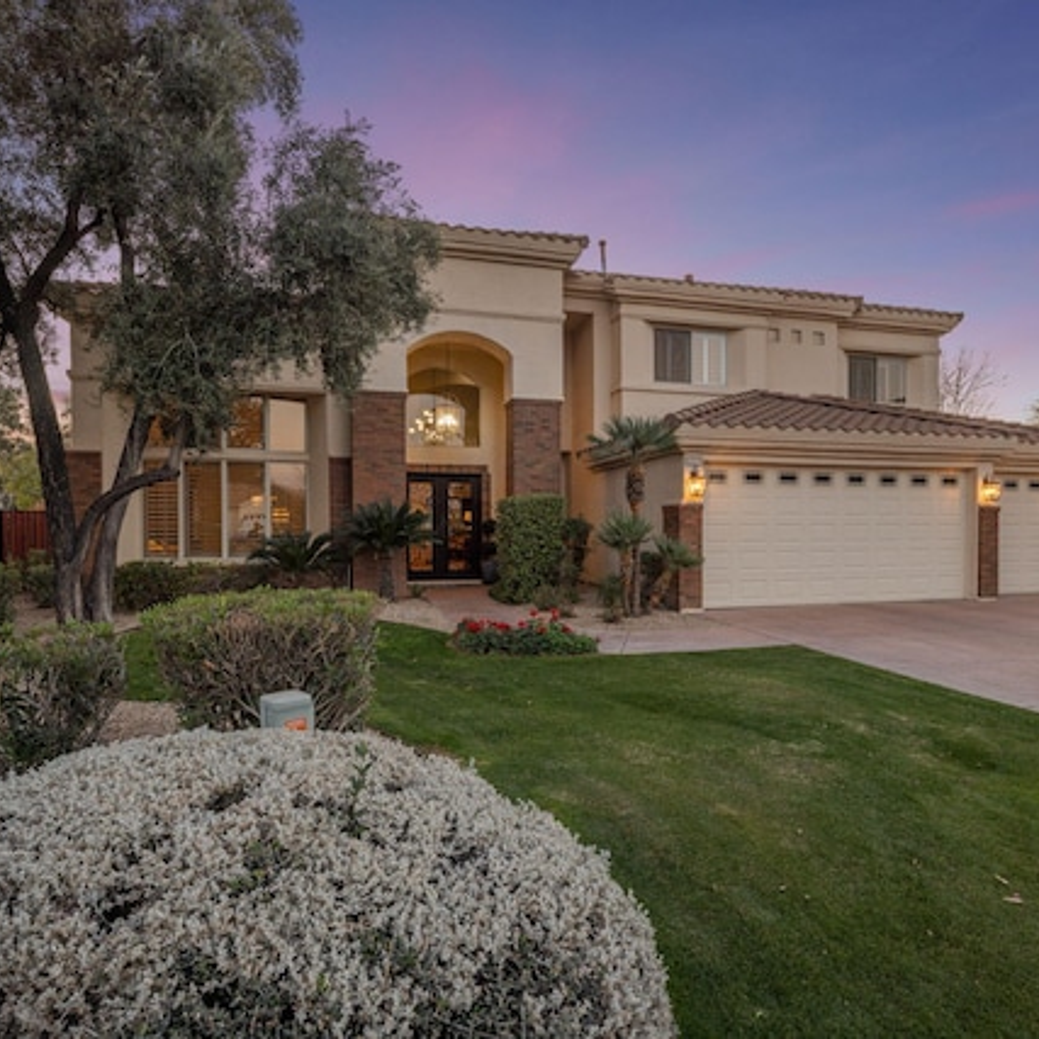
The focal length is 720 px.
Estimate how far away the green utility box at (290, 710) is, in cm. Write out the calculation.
Endpoints: (258, 710), (315, 710)
True size ≈ 30.1 cm
Size in pixels = 315 - 258 = 57 px
Distance = focal length · true size / size in pixels = 720 · 30.1 / 57 = 380.2 cm
